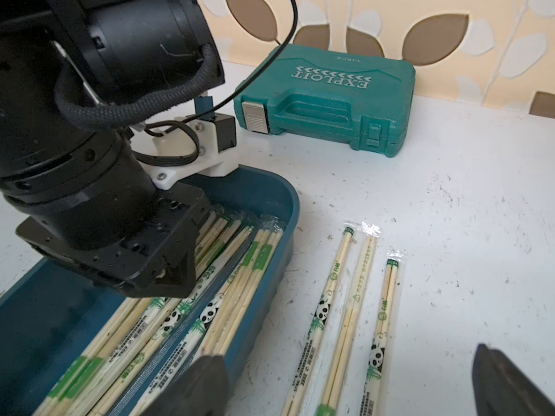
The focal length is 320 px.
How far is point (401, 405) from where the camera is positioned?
22.8 cm

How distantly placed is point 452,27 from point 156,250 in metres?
0.53

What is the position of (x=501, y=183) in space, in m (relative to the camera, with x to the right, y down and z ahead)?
(0.295, -0.030, 0.364)

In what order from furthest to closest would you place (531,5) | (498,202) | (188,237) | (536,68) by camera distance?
(536,68) → (531,5) → (498,202) → (188,237)

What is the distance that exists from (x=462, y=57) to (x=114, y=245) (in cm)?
55.5

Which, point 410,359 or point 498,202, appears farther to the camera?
point 498,202

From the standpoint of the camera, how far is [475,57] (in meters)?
0.47

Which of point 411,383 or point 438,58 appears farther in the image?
point 438,58

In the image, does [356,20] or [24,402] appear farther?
[356,20]

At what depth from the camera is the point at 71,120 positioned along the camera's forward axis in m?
0.16

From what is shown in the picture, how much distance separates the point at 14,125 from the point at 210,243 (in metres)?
0.20

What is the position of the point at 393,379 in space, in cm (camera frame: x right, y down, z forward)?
(9.3, 12.7, 24.1)

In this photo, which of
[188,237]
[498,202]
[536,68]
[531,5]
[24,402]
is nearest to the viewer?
[188,237]

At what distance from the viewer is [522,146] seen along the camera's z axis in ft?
1.34

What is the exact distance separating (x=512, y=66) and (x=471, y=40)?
0.08 metres

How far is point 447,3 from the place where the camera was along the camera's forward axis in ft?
1.47

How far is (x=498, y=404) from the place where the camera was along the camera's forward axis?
7.5cm

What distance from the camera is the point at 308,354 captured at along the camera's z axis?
26.2 centimetres

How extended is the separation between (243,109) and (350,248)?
0.804ft

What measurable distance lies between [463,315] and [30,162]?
1.032 feet

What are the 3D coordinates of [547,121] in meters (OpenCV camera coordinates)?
(0.451, -0.136, 0.444)

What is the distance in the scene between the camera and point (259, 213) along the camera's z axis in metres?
0.35

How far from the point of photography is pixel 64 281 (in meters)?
0.29
